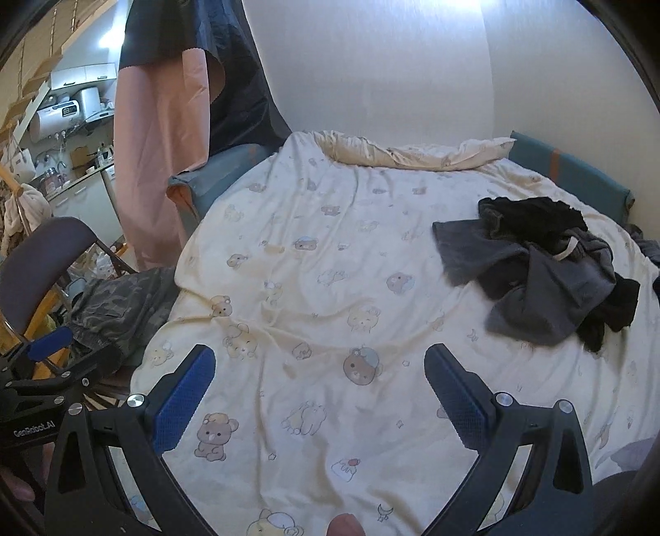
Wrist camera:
For this image, determine the depth of the point at (308, 274).
Answer:
Approx. 482 mm.
What is the distance between the camera and the point at (236, 479)?
Answer:
Approx. 203 mm.
How far is the point at (327, 403) from where the picture was taken?
Answer:
Approx. 282 mm.
Distance of the point at (261, 324) from the lens?
Answer:
Approx. 386 mm.
distance from camera to the point at (424, 102)?
Answer:
Approx. 1300 mm.
